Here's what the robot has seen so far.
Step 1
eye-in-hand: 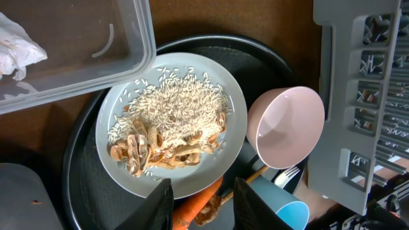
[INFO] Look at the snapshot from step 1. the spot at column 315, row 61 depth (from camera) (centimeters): 33.3
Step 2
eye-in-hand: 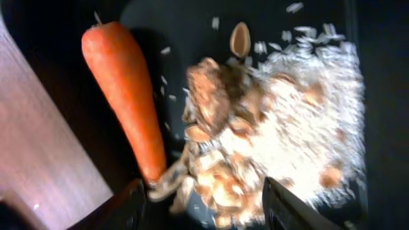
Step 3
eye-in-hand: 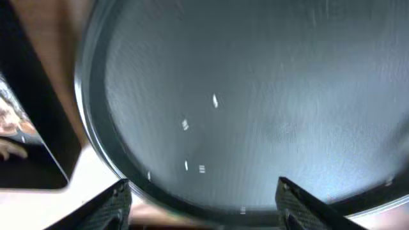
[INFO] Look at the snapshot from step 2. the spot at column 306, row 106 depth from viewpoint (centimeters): 13.7
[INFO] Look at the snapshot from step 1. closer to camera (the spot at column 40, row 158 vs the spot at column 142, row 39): spot at column 142, row 39
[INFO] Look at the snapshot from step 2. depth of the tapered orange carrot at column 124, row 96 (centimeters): 12.8
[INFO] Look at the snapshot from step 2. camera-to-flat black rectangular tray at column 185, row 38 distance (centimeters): 13.7
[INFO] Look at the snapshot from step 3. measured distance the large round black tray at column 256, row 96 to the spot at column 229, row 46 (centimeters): 5.1
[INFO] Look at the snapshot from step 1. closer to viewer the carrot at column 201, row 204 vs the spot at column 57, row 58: spot at column 57, row 58
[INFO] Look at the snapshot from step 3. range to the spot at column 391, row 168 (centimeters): 23.0
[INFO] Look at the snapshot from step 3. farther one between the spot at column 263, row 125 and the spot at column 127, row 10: spot at column 263, row 125
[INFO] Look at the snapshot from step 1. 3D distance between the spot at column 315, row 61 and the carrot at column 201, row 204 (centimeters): 28.4
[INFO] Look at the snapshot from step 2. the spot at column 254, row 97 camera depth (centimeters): 14.1
